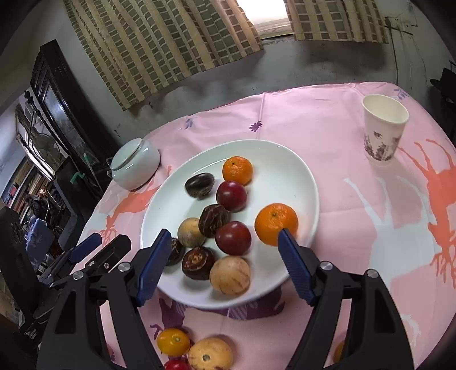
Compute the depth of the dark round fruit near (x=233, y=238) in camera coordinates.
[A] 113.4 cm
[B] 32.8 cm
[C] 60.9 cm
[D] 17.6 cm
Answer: D
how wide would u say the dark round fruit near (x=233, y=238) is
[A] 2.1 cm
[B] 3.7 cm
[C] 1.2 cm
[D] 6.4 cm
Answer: B
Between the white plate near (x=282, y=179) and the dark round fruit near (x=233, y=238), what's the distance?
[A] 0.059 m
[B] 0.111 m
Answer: B
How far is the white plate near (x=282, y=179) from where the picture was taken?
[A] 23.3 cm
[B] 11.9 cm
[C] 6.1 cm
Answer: A
